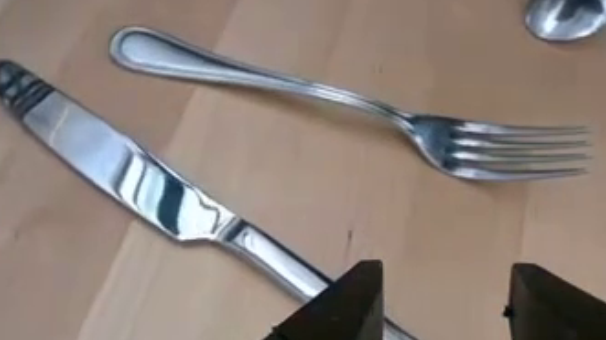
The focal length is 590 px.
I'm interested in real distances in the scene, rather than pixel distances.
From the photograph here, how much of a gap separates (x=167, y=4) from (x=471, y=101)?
136mm

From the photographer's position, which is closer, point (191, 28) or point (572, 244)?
point (572, 244)

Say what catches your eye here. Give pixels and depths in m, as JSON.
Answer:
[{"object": "table knife", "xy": [182, 201], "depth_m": 0.213}]

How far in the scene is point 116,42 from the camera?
0.807 feet

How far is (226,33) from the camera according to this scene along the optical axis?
0.843 ft

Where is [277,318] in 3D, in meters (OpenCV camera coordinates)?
(-0.008, 0.050, 0.198)

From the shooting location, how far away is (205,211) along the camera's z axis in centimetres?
21.2

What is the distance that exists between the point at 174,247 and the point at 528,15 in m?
0.202

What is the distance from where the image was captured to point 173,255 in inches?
8.09

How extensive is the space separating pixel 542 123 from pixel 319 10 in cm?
11.2

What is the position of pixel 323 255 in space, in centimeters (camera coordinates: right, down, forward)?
(0.8, 3.0, 21.1)

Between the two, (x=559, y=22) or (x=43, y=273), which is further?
(x=559, y=22)

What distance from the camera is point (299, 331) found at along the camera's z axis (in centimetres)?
7.7

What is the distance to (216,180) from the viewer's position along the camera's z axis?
22.2 centimetres

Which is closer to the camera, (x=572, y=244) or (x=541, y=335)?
(x=541, y=335)

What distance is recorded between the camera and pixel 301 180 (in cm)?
22.6

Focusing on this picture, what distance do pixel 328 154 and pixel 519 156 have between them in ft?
0.264

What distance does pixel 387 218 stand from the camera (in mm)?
221
